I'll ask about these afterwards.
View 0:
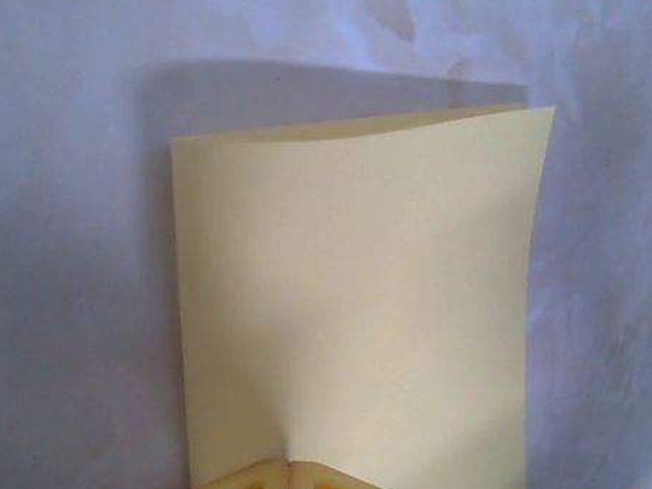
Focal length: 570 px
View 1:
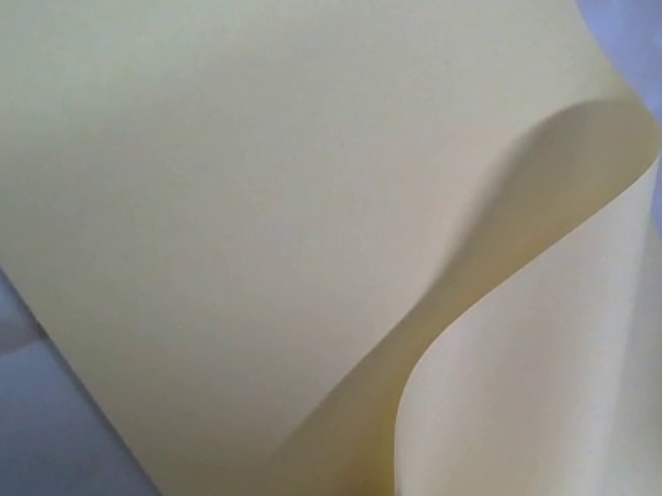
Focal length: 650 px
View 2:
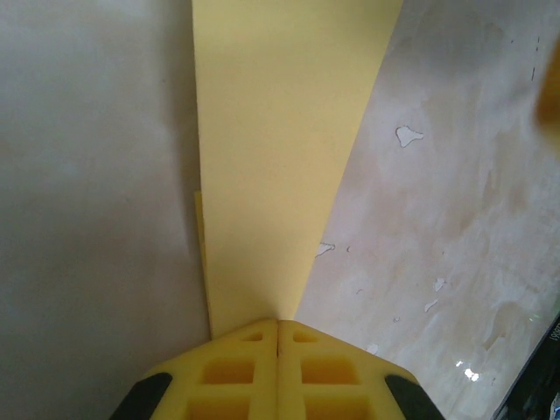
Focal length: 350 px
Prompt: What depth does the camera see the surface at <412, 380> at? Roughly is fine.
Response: Seen from the camera, the surface at <412, 380> lies at a depth of 64 millimeters.

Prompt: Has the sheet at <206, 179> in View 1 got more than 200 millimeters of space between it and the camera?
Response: nope

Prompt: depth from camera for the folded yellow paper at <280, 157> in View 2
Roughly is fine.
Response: Seen from the camera, the folded yellow paper at <280, 157> in View 2 lies at a depth of 81 millimeters.

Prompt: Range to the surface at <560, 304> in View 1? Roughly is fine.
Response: The surface at <560, 304> in View 1 appears at a camera distance of 109 millimeters.

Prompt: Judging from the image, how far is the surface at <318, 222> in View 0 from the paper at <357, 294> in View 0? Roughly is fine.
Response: The direct distance between the surface at <318, 222> in View 0 and the paper at <357, 294> in View 0 works out to 16 millimeters.

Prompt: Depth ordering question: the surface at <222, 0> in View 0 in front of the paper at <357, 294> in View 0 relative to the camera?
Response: yep

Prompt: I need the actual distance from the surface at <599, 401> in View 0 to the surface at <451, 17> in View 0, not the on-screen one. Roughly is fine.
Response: The vector from the surface at <599, 401> in View 0 to the surface at <451, 17> in View 0 has a length of 133 millimeters.

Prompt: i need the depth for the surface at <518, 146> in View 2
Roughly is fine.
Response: The distance between the camera and the surface at <518, 146> in View 2 comes out to 179 millimeters.

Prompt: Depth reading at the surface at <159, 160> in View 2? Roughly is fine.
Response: The surface at <159, 160> in View 2 sits 68 millimeters from the camera.

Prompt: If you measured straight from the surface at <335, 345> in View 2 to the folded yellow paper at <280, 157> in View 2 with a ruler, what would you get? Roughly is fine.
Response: A straight line from the surface at <335, 345> in View 2 to the folded yellow paper at <280, 157> in View 2 would be 44 millimeters long.

